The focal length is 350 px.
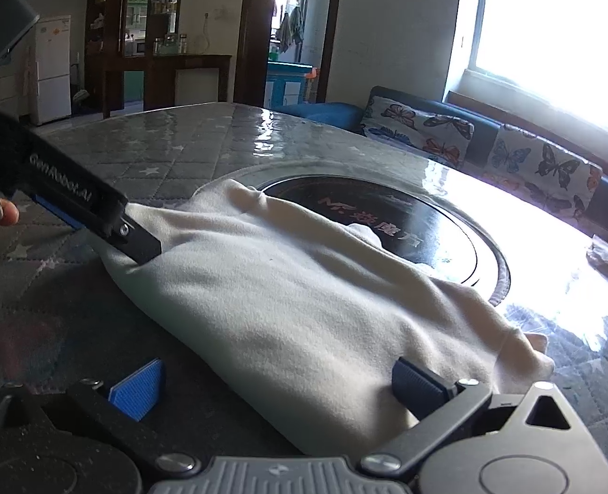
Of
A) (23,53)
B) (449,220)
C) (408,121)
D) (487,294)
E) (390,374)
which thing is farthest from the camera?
(23,53)

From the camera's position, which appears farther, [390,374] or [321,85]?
[321,85]

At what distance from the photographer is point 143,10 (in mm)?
3386

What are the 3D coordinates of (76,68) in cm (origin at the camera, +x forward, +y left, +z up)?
(362.5, 304.9, 256.2)

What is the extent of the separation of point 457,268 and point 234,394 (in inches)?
8.78

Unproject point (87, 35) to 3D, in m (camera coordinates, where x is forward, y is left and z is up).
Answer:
(3.508, 2.903, 3.045)

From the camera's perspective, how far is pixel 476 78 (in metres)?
2.13

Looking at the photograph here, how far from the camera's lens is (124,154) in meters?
0.43

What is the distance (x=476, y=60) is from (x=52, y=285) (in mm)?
2915

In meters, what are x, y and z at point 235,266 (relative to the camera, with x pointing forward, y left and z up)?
(0.198, 0.039, -0.011)

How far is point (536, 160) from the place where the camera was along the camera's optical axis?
144.9cm

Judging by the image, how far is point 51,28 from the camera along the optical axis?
2864 millimetres

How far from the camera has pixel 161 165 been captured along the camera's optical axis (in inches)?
15.61

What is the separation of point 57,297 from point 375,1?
2.37 meters

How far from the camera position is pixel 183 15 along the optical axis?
263.1 cm

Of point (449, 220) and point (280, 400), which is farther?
point (449, 220)

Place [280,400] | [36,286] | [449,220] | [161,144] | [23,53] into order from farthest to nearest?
[23,53], [161,144], [449,220], [36,286], [280,400]

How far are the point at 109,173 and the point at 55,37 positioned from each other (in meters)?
4.65

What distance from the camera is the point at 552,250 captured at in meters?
0.37

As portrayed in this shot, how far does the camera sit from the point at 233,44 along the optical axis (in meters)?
2.51

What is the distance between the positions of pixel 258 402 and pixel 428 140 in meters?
1.85

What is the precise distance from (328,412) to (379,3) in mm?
2374

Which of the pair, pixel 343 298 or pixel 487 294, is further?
pixel 487 294
